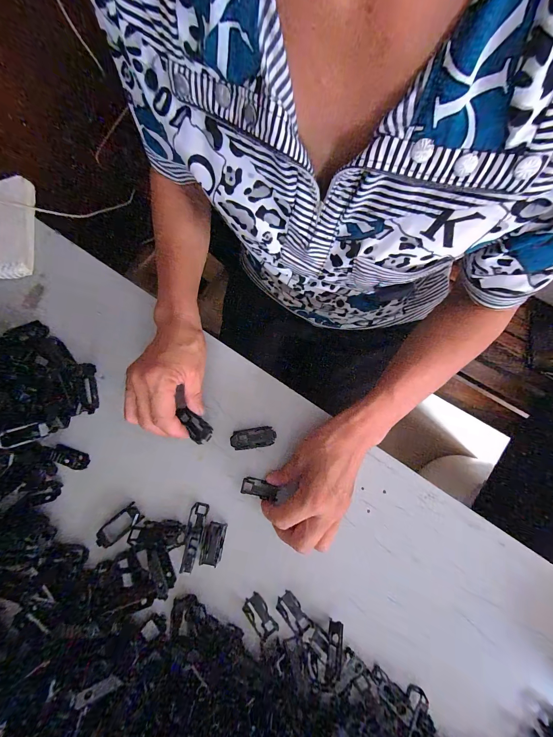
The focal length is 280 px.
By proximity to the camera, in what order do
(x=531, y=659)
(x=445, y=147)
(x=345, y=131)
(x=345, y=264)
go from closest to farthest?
(x=445, y=147), (x=345, y=131), (x=345, y=264), (x=531, y=659)

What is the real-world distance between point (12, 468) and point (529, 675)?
564 mm

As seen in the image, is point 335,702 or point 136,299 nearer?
point 335,702

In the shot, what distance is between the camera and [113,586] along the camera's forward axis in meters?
0.295

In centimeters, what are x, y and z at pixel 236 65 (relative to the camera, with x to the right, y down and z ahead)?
(-2.4, -18.0, 16.8)

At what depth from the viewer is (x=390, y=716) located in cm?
26.2

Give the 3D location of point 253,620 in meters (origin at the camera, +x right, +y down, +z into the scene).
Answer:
(-0.023, 0.260, 0.291)

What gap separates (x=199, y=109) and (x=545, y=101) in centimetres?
20.2

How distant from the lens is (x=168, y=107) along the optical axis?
21.4 centimetres

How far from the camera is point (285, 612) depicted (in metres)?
0.293

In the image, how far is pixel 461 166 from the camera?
0.527 ft

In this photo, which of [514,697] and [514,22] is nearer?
[514,22]

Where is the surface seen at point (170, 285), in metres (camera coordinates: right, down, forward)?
(-0.122, -0.095, 0.324)

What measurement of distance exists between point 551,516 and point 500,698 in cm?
31.8

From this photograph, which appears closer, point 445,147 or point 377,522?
point 445,147

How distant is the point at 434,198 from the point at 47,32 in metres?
0.636

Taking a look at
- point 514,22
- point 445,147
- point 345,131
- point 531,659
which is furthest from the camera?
point 531,659

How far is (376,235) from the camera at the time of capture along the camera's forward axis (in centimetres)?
21.9

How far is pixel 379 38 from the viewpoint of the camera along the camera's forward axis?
0.451 feet

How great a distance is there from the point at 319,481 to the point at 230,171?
0.274 m

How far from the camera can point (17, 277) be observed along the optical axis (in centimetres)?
37.6

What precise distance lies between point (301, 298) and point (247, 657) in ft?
1.352

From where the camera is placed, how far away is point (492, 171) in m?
0.159
